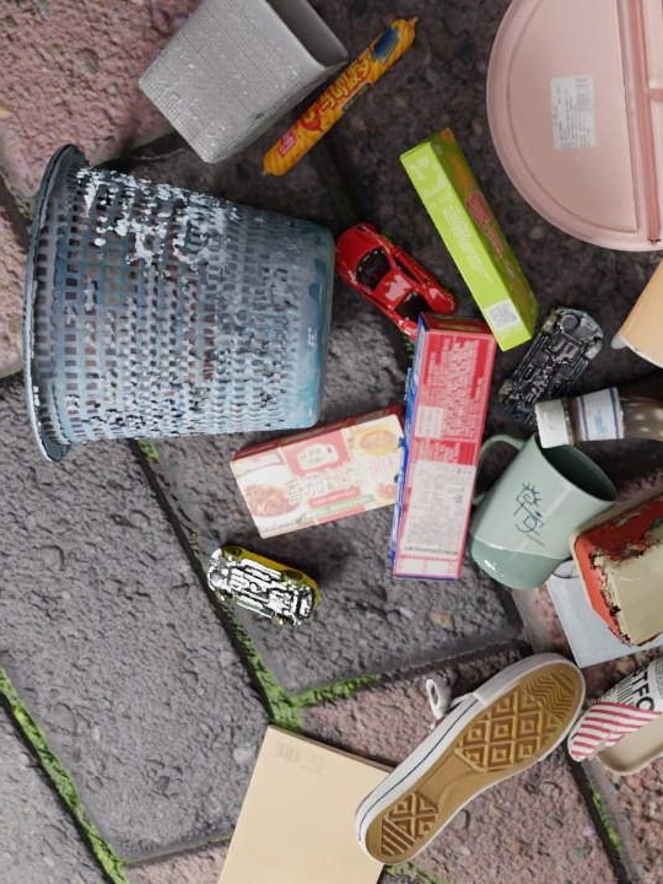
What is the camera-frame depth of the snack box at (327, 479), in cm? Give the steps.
Edge pixels: (241, 496), (403, 450)
True span across the line of sight ≈ 14.1 cm
Apparent span = √((403 − 241)² + (496 − 450)²) = 168 px
Focal length ≈ 1130 px
Distance = focal length × true span ÷ apparent span = 1130 × 14.1 ÷ 168 = 94.8 cm
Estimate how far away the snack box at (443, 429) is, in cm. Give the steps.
Edge pixels: (457, 317), (416, 579)
True span across the line of sight ≈ 20.8 cm
Apparent span = √((457 − 416)² + (579 − 317)²) = 265 px
Distance = focal length × true span ÷ apparent span = 1130 × 20.8 ÷ 265 = 88.7 cm
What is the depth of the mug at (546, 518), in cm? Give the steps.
Edge pixels: (533, 435), (533, 589)
True span across the line of sight ≈ 12.3 cm
Apparent span = 589 − 435 = 154 px
Distance = focal length × true span ÷ apparent span = 1130 × 12.3 ÷ 154 = 90.3 cm
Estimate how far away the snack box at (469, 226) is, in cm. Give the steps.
Edge pixels: (424, 141), (526, 342)
True span across the line of sight ≈ 16.5 cm
Apparent span = √((526 − 424)² + (342 − 141)²) = 225 px
Distance = focal length × true span ÷ apparent span = 1130 × 16.5 ÷ 225 = 82.9 cm
